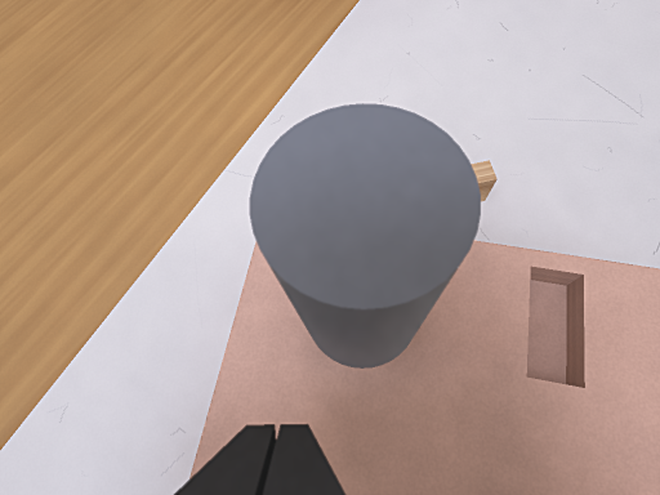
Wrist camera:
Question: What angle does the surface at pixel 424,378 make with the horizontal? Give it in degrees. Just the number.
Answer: 0

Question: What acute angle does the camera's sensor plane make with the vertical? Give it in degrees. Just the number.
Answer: 68

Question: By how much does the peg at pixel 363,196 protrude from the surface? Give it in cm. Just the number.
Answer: 7

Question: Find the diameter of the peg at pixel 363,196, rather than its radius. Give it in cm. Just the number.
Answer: 3

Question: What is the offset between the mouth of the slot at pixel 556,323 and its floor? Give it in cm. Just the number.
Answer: 1

